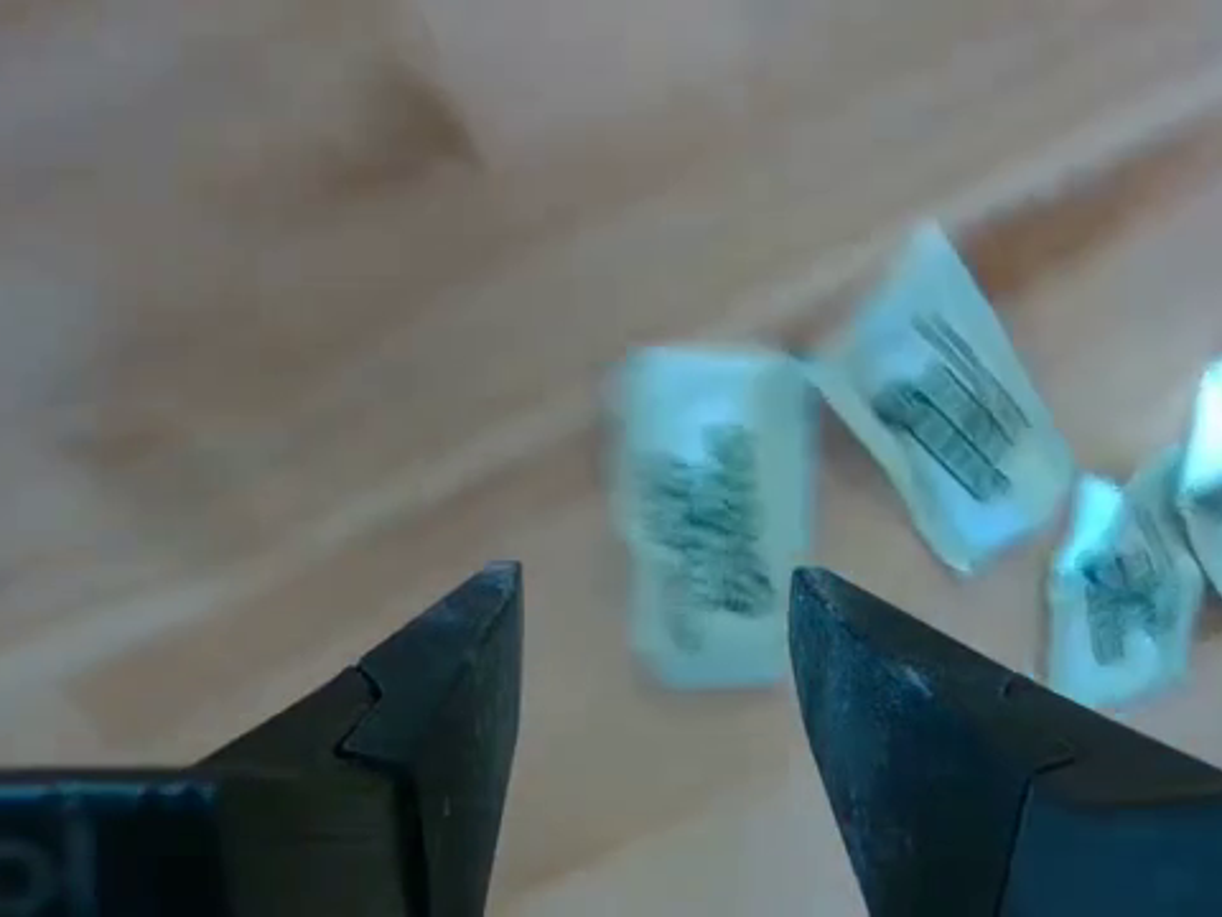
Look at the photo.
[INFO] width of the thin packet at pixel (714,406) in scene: 1.5 in
